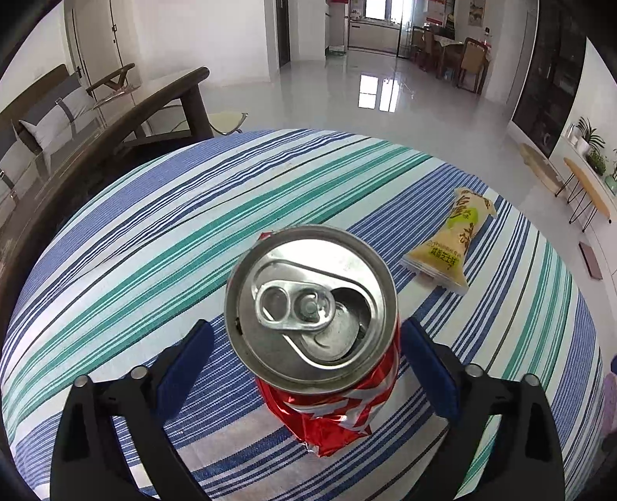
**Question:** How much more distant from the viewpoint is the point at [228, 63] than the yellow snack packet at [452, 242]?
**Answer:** Around 150.6 centimetres

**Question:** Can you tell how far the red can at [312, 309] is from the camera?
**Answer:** Around 6.8 centimetres

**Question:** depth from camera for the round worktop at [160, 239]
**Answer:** Around 15.1 centimetres

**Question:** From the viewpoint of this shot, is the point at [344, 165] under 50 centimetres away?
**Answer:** Yep

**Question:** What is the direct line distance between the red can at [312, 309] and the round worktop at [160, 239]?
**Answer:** Around 14.0 centimetres

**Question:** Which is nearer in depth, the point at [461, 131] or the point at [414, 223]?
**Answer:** The point at [414, 223]

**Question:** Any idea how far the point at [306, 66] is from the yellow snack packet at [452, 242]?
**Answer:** Around 319.0 centimetres

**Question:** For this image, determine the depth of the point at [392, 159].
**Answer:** Around 20.5 centimetres

